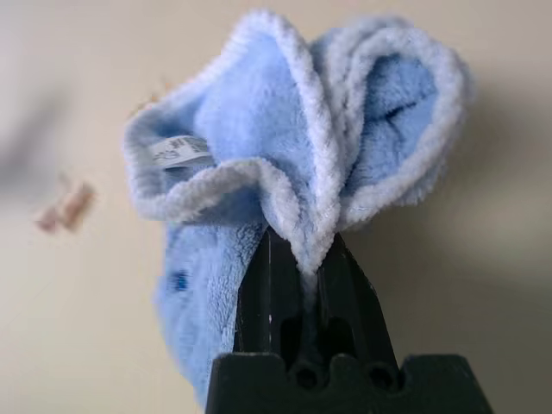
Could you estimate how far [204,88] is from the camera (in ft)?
0.457

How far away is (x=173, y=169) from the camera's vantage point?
0.129m

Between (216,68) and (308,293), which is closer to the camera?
(308,293)

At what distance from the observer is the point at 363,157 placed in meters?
0.105

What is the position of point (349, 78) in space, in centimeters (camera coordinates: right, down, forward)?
(2.4, -3.9, 10.3)

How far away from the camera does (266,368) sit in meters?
0.061

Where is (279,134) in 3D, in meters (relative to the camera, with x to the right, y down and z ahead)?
(0.002, -0.023, 0.110)

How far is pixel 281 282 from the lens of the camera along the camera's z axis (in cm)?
8.7

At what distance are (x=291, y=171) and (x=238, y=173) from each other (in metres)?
0.017

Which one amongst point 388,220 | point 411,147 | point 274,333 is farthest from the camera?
point 388,220

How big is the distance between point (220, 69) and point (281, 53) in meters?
0.035

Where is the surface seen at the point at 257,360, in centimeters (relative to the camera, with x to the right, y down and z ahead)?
(-0.3, 2.8, 6.2)

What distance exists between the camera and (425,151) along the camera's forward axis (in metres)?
0.099

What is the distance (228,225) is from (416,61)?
0.259ft

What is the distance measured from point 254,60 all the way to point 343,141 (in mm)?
46

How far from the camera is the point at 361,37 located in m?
0.106

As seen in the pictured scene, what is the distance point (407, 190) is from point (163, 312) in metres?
0.111

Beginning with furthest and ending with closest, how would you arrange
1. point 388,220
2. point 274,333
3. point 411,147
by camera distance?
point 388,220 → point 411,147 → point 274,333

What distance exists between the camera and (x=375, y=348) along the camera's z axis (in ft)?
0.239

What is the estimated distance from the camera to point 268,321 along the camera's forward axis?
0.077 metres

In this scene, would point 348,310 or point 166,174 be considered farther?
point 166,174
